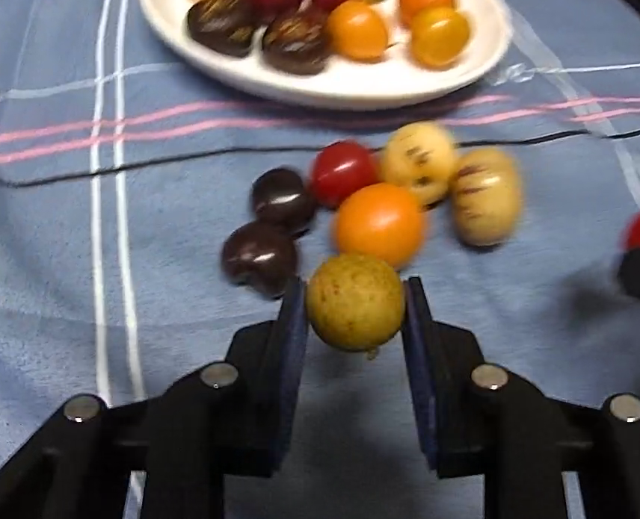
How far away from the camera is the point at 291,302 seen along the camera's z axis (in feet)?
0.368

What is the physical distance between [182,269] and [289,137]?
3.57 inches

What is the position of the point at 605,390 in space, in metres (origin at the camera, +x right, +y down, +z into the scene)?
(0.129, 0.067, 0.178)

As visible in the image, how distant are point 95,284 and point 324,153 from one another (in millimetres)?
118

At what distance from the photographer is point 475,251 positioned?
212mm

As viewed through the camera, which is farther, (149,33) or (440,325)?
(149,33)

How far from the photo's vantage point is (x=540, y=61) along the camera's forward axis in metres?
0.292

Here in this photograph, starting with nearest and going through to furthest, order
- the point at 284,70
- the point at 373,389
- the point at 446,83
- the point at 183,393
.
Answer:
1. the point at 183,393
2. the point at 373,389
3. the point at 446,83
4. the point at 284,70

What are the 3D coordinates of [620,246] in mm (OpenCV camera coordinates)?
(168, -1, 220)

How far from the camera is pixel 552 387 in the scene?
0.585 feet

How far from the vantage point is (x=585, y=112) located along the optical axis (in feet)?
0.883

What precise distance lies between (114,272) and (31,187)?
68 millimetres

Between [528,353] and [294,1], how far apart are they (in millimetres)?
239

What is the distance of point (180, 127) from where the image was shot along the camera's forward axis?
22.4cm

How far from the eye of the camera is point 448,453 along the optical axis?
0.231ft

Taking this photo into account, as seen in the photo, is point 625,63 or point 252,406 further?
point 625,63

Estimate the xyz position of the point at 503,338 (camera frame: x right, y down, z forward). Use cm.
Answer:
(7.9, 3.7, 18.9)

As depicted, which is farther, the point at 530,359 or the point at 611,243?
the point at 611,243

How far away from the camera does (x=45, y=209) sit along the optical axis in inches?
7.58

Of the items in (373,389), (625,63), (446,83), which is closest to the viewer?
(373,389)

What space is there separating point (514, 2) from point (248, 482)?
400mm

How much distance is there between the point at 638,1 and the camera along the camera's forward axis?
75.6cm

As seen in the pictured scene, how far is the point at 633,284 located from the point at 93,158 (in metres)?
0.241
